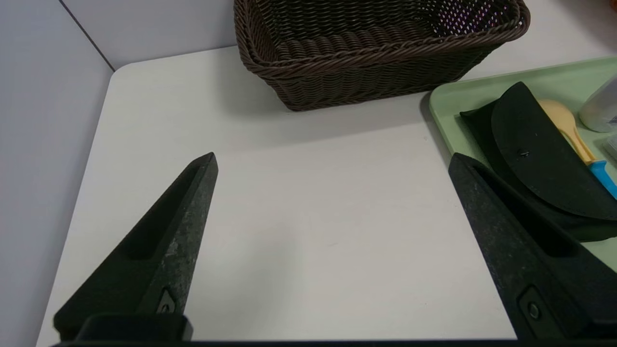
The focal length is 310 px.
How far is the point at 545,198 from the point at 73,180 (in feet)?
1.652

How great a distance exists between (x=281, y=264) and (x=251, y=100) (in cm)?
22.4

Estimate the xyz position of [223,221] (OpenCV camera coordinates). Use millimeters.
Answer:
(-86, 53, 327)

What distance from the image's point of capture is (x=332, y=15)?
0.435 metres

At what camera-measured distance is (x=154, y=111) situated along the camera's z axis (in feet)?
1.383

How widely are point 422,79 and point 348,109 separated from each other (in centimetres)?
9.3

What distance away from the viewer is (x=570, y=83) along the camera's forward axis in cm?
37.6

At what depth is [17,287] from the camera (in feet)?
0.934

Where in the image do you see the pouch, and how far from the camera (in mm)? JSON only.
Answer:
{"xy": [540, 159], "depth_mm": 290}

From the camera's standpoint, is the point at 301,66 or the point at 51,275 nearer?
the point at 301,66

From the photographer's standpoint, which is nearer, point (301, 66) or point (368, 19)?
point (301, 66)

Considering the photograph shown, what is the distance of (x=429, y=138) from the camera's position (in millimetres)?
358

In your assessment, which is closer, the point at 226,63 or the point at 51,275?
the point at 51,275

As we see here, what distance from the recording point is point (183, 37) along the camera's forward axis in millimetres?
458

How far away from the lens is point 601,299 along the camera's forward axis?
6.3 centimetres

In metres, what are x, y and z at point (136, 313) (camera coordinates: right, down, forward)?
(-0.033, 0.028, 0.060)

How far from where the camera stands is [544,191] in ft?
0.907

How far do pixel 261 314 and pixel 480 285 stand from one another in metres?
0.196
